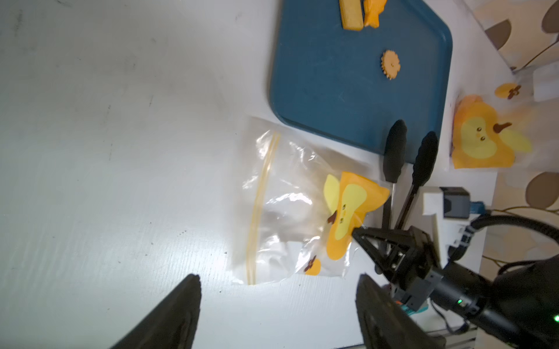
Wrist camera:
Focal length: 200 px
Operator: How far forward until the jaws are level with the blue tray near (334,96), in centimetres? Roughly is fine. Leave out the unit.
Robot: 24
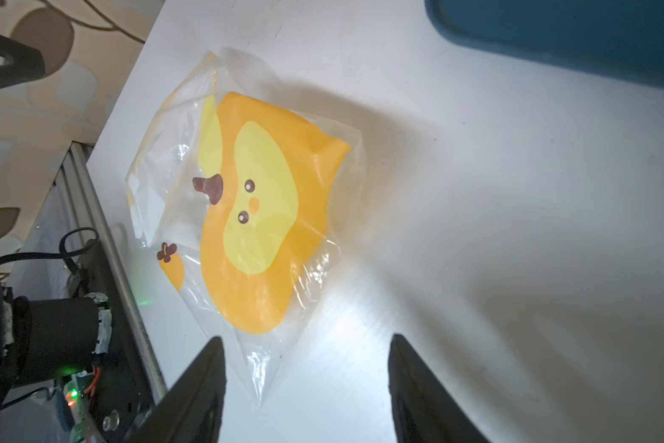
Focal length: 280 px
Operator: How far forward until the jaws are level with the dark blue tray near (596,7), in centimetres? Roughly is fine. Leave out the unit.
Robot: 8
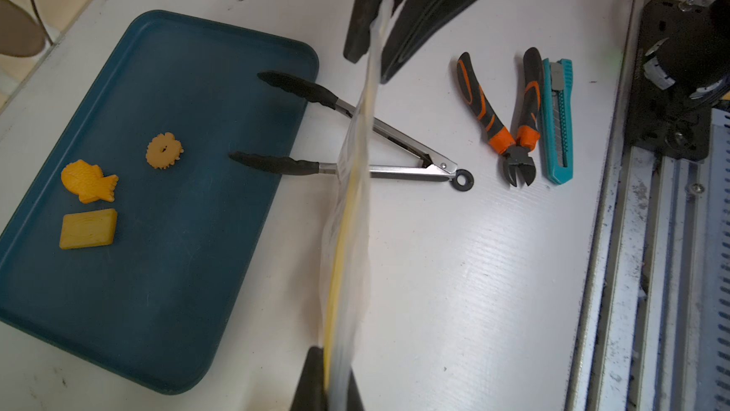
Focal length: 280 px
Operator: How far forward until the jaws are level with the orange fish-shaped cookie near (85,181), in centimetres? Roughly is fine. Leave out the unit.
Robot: 22
